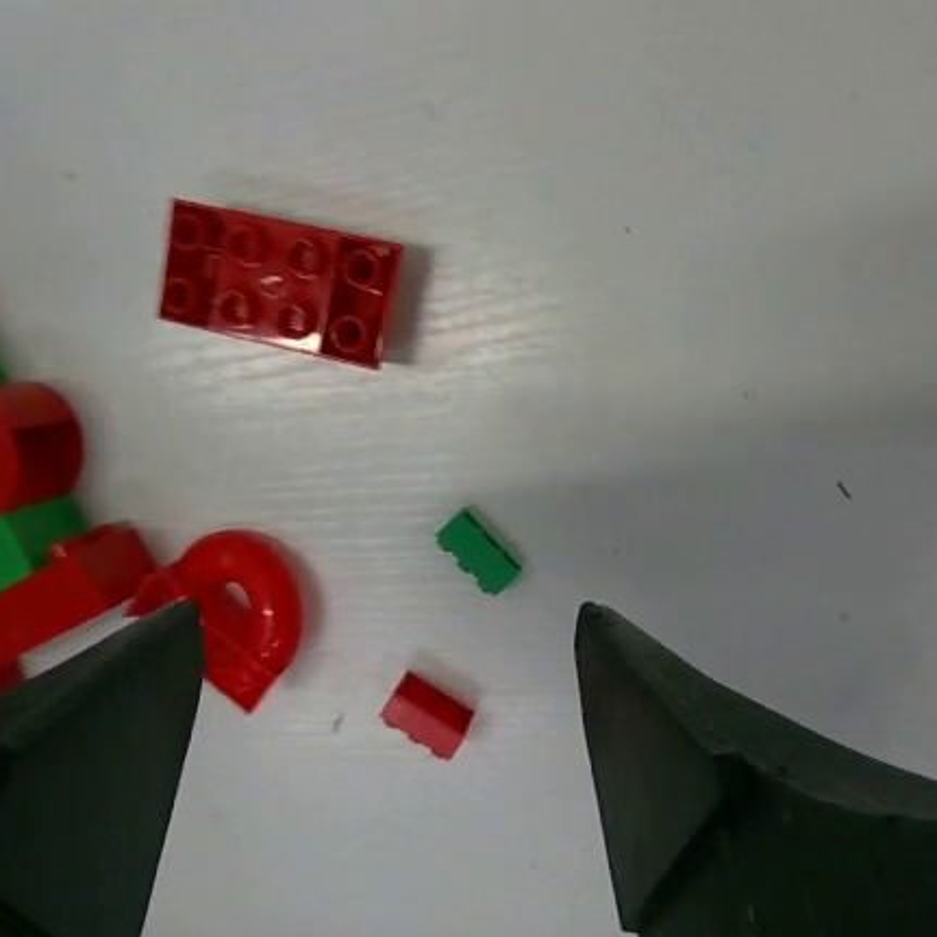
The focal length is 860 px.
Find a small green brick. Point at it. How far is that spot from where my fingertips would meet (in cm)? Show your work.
Where the fingertips would meet: at (385, 625), depth ≈ 14.9 cm
Small green brick: at (481, 551), depth ≈ 23.2 cm
Forward = object depth - fingertip depth = 23.2 - 14.9 = 8.3 cm
Right of the fingertips ≈ 2.3 cm
Down from the fingertips ≈ -0.9 cm
Distance = √(forward² + right² + down²) = √(8.3² + 2.3² + (-0.9)²) = 8.7 cm
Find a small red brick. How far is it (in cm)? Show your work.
Position in the image: (422, 716)
Edge pixels: (392, 692), (463, 738)
Size in pixels = √((463 - 392)² + (738 - 692)²) = 85 px
Actual size ≈ 2.4 cm
Distance = focal length × actual size / size in pixels = 860 × 2.4 / 85 = 24.3 cm
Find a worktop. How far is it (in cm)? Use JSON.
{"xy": [792, 327], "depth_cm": 20.8}
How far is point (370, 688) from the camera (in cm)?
25.7
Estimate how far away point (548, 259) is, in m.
0.218
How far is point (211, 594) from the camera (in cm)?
25.2
